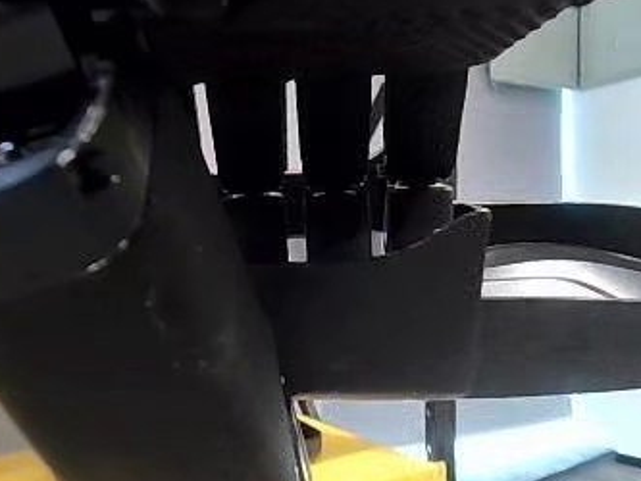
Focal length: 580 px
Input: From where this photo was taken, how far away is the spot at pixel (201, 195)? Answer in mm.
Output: It's 64 millimetres away.
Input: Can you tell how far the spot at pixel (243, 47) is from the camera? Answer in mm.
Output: Roughly 63 millimetres from the viewpoint.
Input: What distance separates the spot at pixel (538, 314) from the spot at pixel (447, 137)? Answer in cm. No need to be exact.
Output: Approximately 3 centimetres.
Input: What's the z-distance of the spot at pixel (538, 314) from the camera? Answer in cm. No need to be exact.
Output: Close to 10 centimetres.
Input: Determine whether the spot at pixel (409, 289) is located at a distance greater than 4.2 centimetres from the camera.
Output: Yes
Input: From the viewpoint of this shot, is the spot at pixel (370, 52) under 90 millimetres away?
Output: Yes
